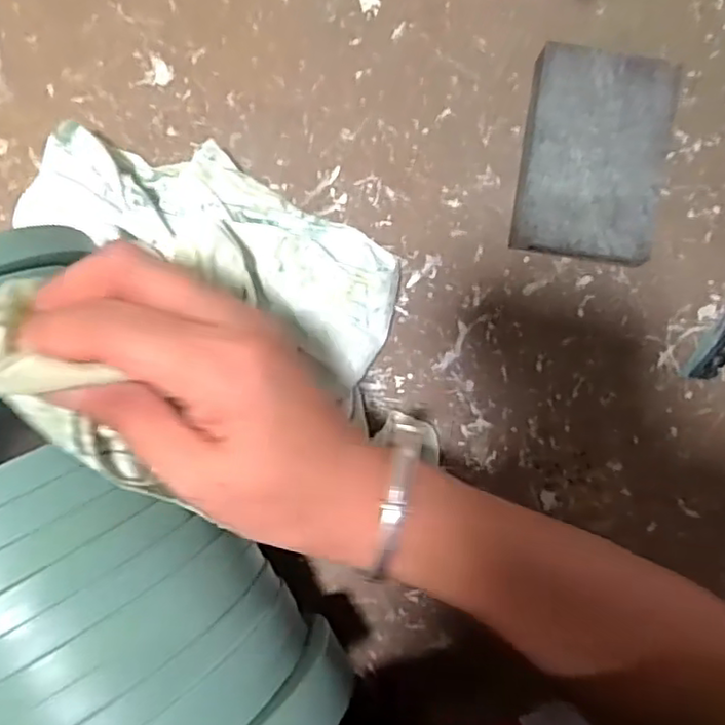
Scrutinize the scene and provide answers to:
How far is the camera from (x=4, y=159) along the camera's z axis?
0.36 m

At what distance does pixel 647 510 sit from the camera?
14.05 inches

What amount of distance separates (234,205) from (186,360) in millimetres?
164

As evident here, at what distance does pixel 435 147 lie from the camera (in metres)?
0.35

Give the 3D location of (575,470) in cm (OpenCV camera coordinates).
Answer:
(11.8, 6.0, 35.7)

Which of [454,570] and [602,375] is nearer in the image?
[454,570]

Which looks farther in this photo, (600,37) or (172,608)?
(600,37)

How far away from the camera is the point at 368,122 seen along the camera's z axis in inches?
13.98

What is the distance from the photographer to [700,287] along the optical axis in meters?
0.36

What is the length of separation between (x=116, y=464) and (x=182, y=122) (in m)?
0.20

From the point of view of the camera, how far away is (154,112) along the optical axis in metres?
0.36

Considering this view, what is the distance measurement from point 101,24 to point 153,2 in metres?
0.03

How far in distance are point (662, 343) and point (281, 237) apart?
21.3cm

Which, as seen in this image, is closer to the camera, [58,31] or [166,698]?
[166,698]

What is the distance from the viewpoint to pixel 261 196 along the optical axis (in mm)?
345

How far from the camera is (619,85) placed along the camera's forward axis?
1.081 feet

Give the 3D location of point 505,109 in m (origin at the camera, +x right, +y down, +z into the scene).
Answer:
(0.077, -0.135, 0.355)

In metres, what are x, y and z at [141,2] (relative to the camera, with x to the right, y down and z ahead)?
(-0.113, -0.185, 0.357)

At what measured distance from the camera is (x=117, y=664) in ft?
0.75

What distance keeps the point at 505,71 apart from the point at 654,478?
0.24 meters
